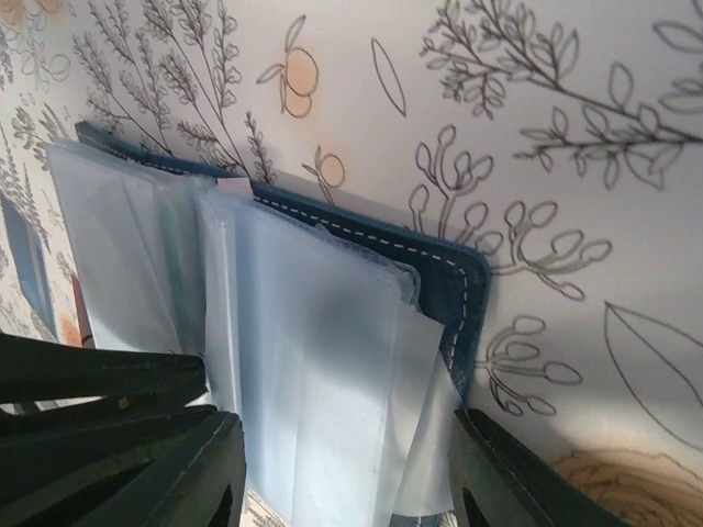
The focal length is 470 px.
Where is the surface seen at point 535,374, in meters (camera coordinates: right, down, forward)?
(0.032, 0.020, 0.083)

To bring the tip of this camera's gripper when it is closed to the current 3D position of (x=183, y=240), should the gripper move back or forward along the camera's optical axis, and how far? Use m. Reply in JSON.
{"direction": "forward", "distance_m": 0.031}

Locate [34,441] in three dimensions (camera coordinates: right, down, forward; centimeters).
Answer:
(-7.1, 4.0, 10.3)

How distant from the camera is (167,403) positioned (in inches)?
5.66

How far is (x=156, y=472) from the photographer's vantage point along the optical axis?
0.217ft

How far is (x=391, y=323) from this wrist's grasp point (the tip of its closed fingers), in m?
0.026

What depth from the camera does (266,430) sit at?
0.429 ft

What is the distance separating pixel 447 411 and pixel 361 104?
2.45 inches

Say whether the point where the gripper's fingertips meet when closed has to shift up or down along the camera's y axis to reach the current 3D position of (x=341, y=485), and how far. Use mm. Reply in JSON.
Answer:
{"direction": "down", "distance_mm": 19}

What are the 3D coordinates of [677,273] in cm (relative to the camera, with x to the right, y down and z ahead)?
(4.4, 0.1, 6.4)

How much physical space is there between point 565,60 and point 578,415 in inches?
2.22

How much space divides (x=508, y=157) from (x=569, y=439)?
0.165 feet

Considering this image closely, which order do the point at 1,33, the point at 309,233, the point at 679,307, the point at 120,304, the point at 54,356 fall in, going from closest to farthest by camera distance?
1. the point at 679,307
2. the point at 309,233
3. the point at 54,356
4. the point at 120,304
5. the point at 1,33

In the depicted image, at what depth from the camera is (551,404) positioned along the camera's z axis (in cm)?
8.3

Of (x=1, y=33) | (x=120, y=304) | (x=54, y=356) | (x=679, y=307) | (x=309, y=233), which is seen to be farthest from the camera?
(x=1, y=33)

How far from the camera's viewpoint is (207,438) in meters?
0.078

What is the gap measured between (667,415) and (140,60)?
146mm

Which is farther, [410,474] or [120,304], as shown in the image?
[120,304]

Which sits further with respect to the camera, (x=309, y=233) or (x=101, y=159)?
(x=101, y=159)

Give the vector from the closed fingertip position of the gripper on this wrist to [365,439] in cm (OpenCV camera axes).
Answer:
(0.3, 0.4, 0.7)

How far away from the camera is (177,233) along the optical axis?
124mm

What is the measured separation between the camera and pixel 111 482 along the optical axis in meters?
0.125

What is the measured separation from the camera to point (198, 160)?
0.421 ft

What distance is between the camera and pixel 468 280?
3.33 inches

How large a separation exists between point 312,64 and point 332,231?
34mm

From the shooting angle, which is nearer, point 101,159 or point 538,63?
point 538,63

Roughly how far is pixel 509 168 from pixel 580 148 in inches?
0.42
